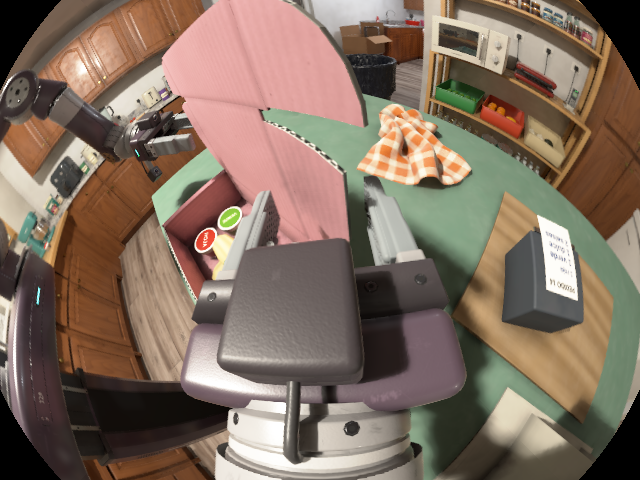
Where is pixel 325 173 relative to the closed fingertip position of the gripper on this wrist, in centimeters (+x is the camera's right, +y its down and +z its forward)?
(0.4, -0.5, -4.5)

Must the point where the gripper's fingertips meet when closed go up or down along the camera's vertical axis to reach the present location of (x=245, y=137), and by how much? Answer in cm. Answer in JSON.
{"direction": "up", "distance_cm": 5.4}

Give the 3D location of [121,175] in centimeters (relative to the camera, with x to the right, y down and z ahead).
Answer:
(-186.1, -60.5, 131.2)

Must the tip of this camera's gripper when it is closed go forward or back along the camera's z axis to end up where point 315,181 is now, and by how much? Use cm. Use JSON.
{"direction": "back", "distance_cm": 3.0}

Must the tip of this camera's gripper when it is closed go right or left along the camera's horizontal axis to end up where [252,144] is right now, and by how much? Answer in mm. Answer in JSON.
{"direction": "left", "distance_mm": 54}

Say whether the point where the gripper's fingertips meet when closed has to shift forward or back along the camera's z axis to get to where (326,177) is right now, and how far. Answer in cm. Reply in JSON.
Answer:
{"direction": "back", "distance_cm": 4.3}

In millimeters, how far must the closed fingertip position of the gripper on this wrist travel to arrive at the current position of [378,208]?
55

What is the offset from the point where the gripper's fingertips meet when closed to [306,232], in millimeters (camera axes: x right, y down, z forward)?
(-14, 23, 73)

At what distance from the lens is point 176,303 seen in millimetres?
1261

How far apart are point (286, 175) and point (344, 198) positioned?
5.9cm

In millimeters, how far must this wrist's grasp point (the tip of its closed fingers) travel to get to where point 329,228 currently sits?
26

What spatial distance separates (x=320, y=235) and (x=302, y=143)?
105mm

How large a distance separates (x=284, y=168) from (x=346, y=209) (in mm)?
57

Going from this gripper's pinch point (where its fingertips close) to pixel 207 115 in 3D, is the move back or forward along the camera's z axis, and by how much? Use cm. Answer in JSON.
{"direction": "forward", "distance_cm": 3.1}

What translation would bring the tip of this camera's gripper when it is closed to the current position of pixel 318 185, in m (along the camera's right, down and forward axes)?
(0.000, -0.002, -0.029)

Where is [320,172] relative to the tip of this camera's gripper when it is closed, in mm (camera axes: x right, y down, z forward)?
(1, -6, -42)

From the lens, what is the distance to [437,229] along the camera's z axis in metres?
0.30

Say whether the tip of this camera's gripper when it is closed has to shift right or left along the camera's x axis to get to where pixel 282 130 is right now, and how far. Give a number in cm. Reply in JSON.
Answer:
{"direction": "left", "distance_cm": 2.0}

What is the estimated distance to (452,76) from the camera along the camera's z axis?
1244 mm

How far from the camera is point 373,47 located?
241.9 centimetres
